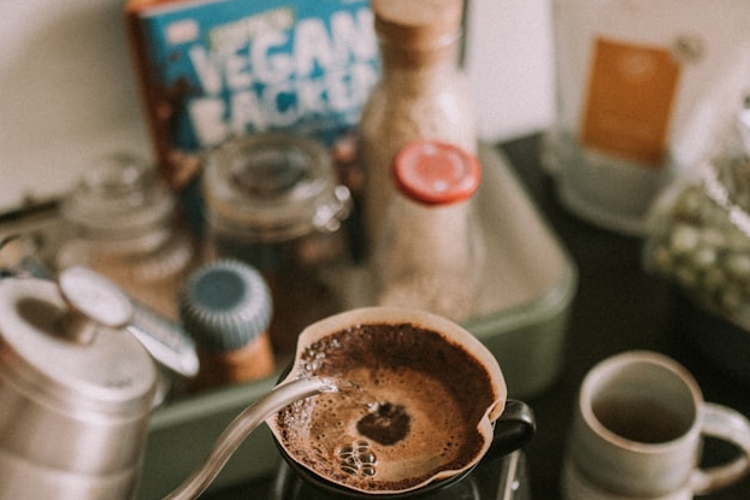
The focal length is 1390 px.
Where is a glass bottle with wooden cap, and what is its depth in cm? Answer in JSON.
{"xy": [412, 83], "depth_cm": 89.7}
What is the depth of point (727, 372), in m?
0.96
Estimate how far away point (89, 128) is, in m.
0.99
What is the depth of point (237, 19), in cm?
92.8
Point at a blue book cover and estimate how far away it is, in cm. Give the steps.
Pixel: (265, 56)
Edges: (153, 89), (372, 24)
Span in pixels = √((372 − 153)² + (89 − 24)²) = 228 px
Real span ≈ 15.6 cm
Distance from the camera = focal length × real span / span in pixels = 1390 × 15.6 / 228 = 95.1 cm
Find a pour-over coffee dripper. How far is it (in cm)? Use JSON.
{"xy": [401, 437], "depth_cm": 71.3}
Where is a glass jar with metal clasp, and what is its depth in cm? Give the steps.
Pixel: (282, 223)
Edges: (248, 135), (316, 319)
Span in pixels = √((316 − 248)² + (319 − 135)²) = 196 px
Real span ≈ 13.4 cm
Distance from the camera = focal length × real span / span in pixels = 1390 × 13.4 / 196 = 95.0 cm
